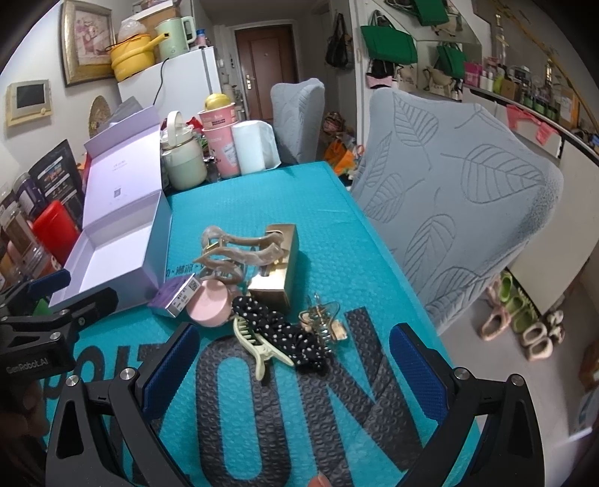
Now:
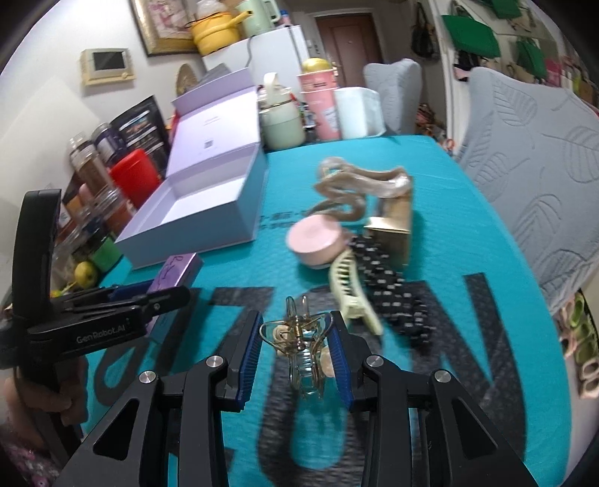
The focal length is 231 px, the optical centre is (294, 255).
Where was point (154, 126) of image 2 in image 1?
[68, 173]
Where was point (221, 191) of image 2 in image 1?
[132, 245]
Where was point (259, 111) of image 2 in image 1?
[162, 153]
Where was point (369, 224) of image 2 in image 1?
[251, 284]
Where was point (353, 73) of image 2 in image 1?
[266, 87]
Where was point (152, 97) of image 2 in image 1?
[66, 142]
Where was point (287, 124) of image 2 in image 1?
[188, 165]
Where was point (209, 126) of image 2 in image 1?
[117, 171]
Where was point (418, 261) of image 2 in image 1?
[303, 304]
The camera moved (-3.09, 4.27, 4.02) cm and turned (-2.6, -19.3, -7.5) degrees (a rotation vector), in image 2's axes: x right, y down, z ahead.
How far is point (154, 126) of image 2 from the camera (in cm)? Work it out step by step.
In image 1: (68, 173)
Lens distortion: too large to triangulate
Estimated depth ≈ 43.0 cm
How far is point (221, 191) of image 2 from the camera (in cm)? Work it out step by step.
In image 1: (132, 245)
Lens distortion: too large to triangulate
Estimated depth ≈ 41.0 cm
